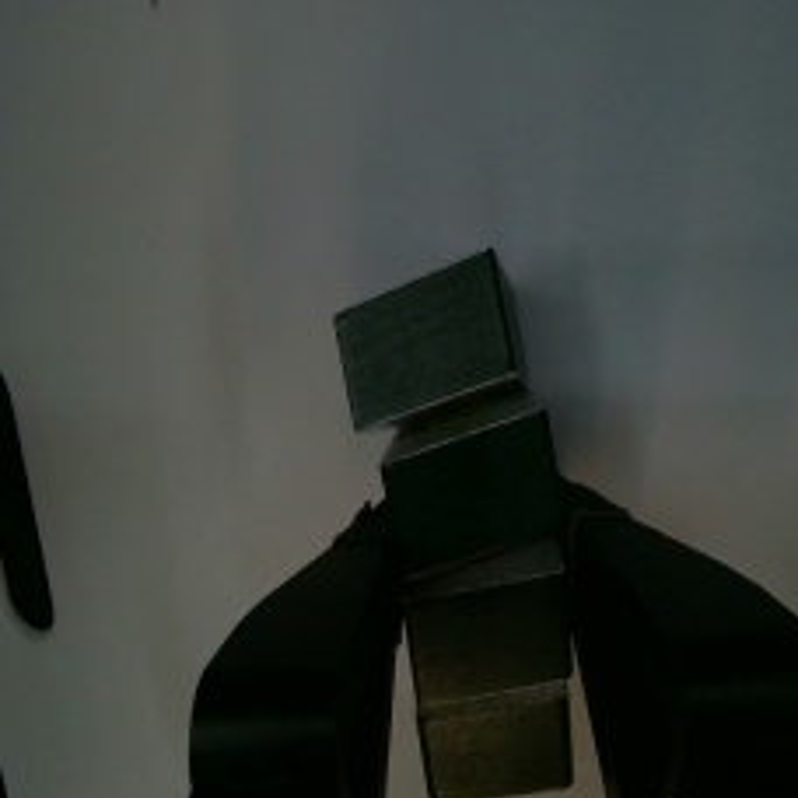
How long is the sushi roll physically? 3.5 cm
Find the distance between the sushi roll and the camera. 11.1 cm
